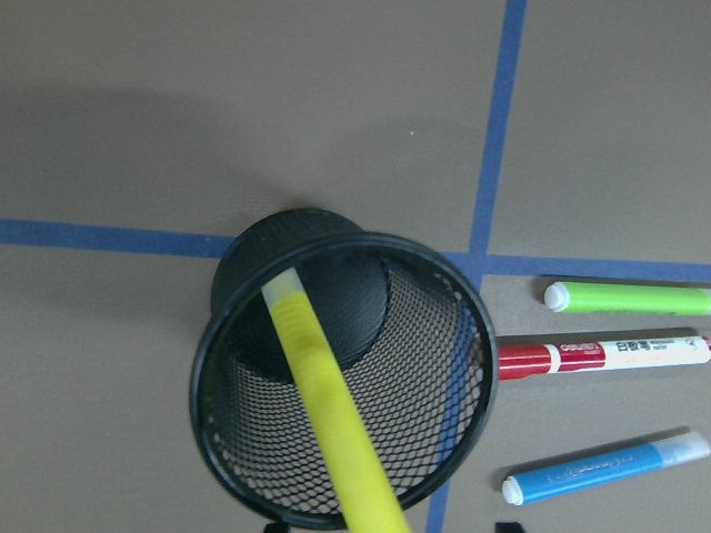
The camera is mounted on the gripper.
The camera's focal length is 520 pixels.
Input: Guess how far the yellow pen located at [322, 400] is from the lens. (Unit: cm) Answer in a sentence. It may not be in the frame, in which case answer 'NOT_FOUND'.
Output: The photo places the yellow pen located at [322, 400] at a depth of 14.6cm.
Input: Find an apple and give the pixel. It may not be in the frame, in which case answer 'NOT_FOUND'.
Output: NOT_FOUND
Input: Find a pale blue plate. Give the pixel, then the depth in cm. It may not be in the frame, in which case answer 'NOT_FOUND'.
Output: NOT_FOUND
